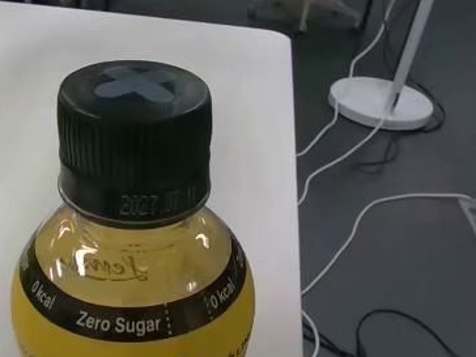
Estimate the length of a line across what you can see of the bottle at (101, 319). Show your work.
Physical span ≈ 5.7 cm
Opposite edges: (11, 298), (243, 353)
Span in the image = √((243 - 11)² + (353 - 298)²) = 238 px
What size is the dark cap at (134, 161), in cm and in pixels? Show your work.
Physical span ≈ 3.4 cm
Opposite edges: (134, 62), (134, 225)
Span in the image = 225 - 62 = 163 px
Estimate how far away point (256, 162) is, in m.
0.485
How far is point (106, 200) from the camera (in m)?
0.098
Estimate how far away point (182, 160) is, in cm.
9.6
